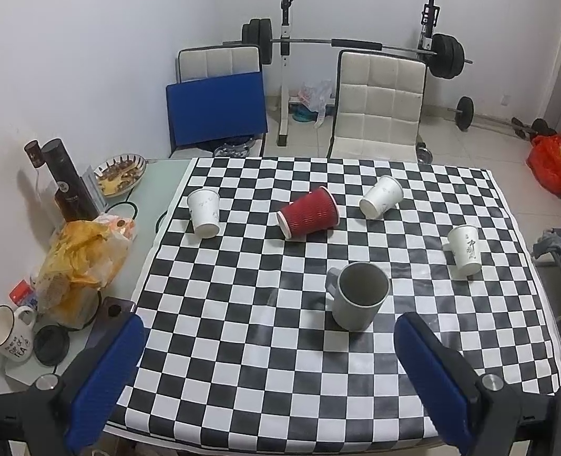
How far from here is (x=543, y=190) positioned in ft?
6.09

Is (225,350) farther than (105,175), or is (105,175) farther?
(105,175)

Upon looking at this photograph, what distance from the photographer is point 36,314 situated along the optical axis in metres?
0.51

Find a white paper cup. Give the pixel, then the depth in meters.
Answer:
[381, 196], 0.677 meters

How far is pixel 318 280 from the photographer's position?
607 mm

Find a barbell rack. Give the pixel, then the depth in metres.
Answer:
[285,49], 1.919 metres

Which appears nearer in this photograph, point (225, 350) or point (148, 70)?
point (225, 350)

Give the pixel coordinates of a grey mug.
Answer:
[359,295]

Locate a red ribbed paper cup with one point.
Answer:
(309, 212)

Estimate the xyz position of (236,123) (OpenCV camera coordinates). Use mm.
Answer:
(-200, -479, 1415)

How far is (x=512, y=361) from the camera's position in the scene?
0.46 metres

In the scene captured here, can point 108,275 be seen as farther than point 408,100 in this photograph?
No

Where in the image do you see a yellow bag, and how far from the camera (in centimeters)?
[84,270], 44.2 centimeters

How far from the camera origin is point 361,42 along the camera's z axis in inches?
71.72

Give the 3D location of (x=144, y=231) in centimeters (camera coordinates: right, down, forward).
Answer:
(-31.1, 0.8, 69.6)

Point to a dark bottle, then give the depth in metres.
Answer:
(68, 181), 0.559 metres

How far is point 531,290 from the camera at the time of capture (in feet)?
1.81

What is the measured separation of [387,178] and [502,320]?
1.331 ft

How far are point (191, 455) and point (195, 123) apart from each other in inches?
52.22

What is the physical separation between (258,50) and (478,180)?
1083 millimetres

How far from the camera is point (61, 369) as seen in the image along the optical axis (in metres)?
0.46

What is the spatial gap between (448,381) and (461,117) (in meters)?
2.87

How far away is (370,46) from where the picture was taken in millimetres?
1823
